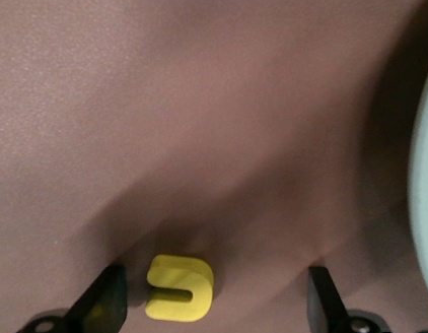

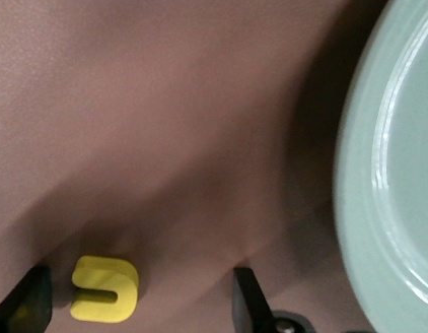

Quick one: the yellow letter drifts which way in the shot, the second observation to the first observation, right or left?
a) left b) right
b)
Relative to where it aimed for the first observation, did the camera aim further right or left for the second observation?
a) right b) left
a)
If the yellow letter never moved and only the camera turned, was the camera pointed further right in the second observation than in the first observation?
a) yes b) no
a)
